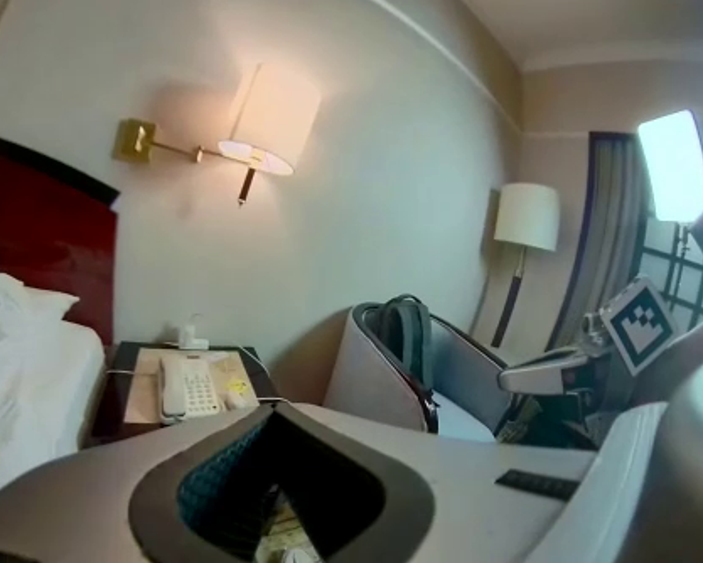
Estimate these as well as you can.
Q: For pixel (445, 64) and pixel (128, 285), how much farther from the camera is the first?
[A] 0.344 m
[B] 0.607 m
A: B
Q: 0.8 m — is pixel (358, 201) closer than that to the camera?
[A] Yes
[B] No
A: B
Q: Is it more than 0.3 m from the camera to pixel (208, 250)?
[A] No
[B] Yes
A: B
